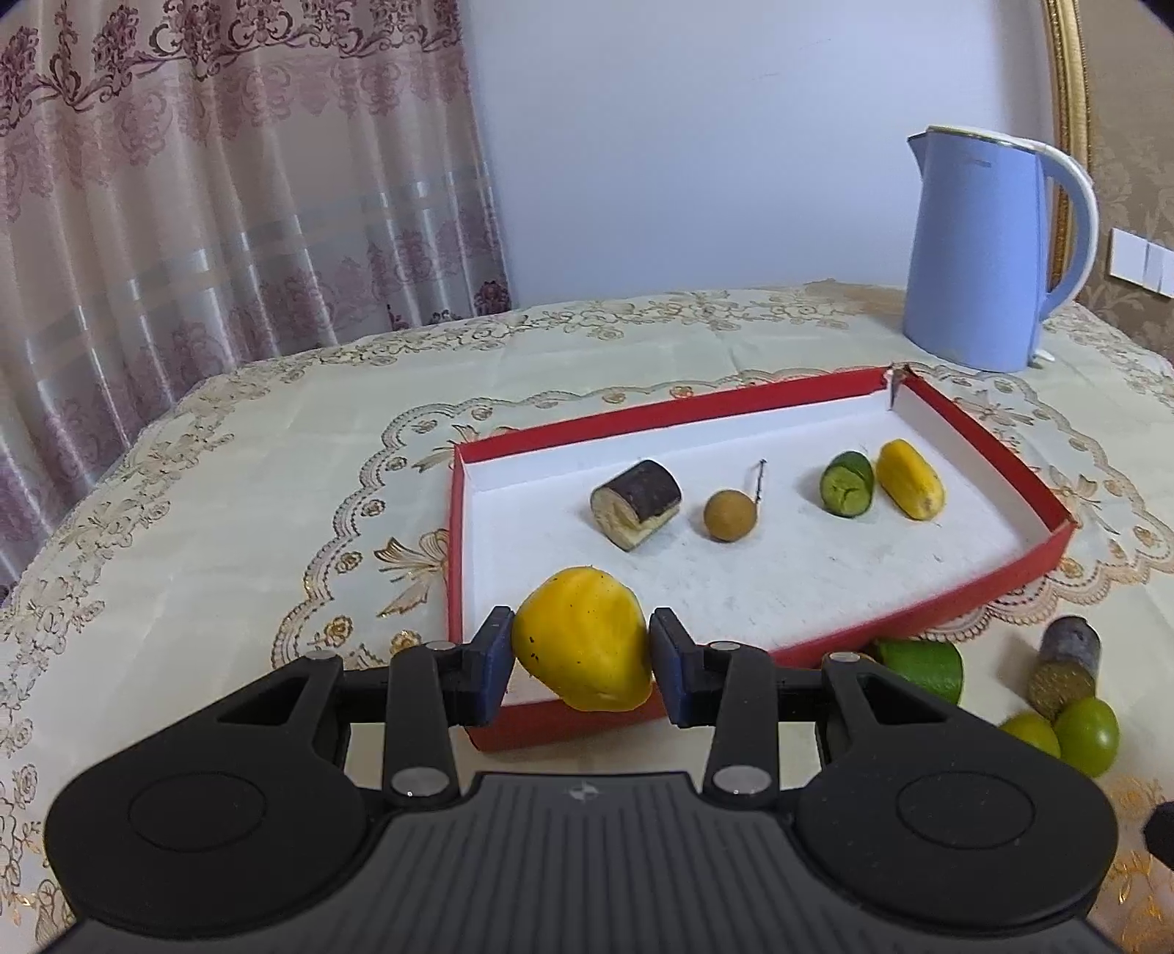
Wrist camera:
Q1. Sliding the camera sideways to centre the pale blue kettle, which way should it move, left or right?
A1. Right.

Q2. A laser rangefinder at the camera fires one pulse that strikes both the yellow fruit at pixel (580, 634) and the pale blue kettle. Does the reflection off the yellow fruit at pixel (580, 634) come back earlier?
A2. Yes.

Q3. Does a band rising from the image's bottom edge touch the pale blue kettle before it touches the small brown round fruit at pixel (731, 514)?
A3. No.

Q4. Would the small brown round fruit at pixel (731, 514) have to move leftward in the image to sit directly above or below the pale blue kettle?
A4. No.

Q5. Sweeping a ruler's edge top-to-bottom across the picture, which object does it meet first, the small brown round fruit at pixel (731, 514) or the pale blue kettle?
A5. The pale blue kettle.

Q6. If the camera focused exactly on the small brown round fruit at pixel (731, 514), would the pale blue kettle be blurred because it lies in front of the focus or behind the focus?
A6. Behind the focus.

